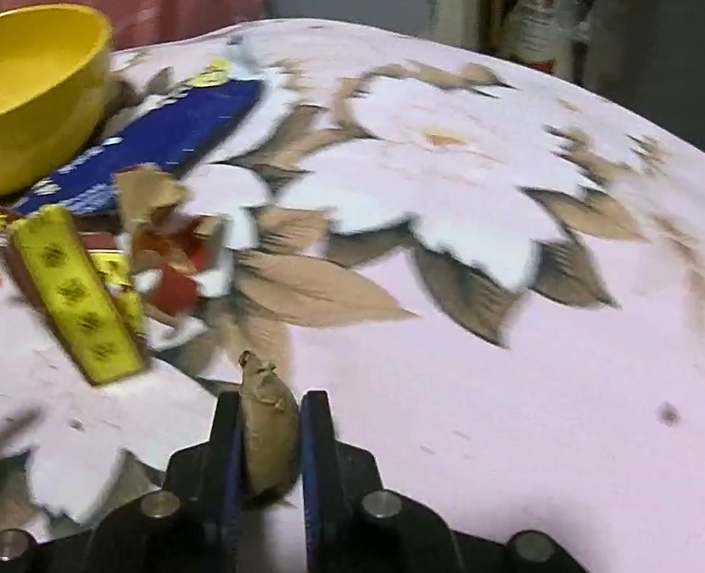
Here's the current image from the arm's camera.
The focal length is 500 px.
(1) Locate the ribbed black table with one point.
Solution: Not in frame.
(2) Where along the depth axis is point x=410, y=156, counting from the camera?
Solution: Around 17.7 cm.
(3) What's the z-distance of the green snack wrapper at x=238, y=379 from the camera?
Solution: Green snack wrapper not found.
(4) Locate the blue wrapper with one point.
Solution: x=164, y=144
(5) Can the camera see the table right now? Return a boolean.
Solution: True
(6) Along the viewing direction, how far away is the torn yellow-and-red carton at x=84, y=298?
Solution: Around 11.6 cm.
